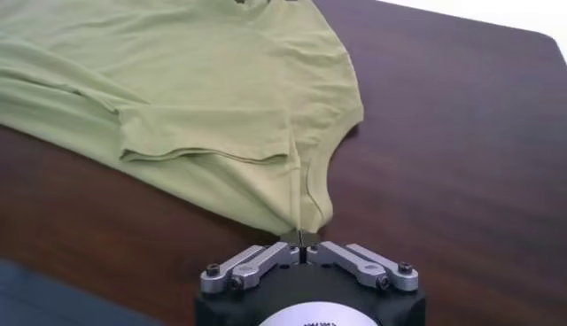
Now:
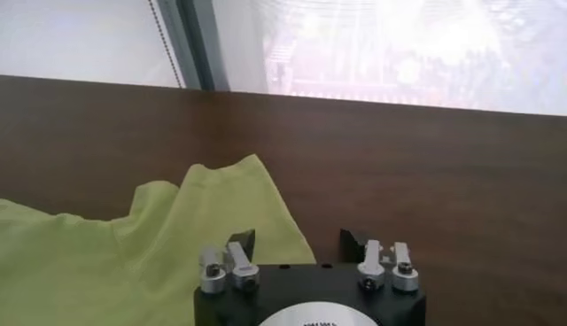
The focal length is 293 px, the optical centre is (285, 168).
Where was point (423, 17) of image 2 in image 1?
out of view
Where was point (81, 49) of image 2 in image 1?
out of view
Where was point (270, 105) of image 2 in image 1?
out of view
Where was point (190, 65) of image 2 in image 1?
out of view
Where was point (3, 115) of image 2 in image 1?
out of view
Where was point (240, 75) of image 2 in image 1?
out of view
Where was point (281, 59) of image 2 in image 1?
out of view
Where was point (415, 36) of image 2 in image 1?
out of view
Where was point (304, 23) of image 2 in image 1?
out of view
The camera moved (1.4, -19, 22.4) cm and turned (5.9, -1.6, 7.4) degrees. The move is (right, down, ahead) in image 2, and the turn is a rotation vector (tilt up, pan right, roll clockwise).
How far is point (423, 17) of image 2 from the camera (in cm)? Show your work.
In image 1: out of view, so can't triangulate
Depth: about 44.2 cm
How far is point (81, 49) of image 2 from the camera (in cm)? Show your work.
In image 1: out of view, so can't triangulate
Depth: about 58.4 cm
